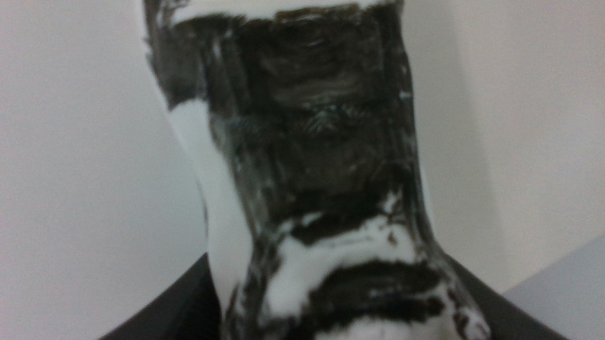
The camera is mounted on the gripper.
Question: How far apart are point <498, 93> and the shoe at <312, 142> in real space, point to point? Use m. Leave out the unit.
Answer: 0.104

Question: How far apart are point <537, 111> and point <37, 68> in real space, point to point? Use m. Leave out the unit.
Answer: 0.165

Question: How far apart are point <10, 212> and point <528, 153> in real space, point to point? Use m. Leave out the unit.
Answer: 0.174

Question: How far apart are point <525, 106> and point <216, 238> in real space, point to point? Use m. Leave out the unit.
Answer: 0.131

Question: quick check: point <525, 106> or the shoe at <312, 142> closer to cam?
Answer: shoe at <312, 142>

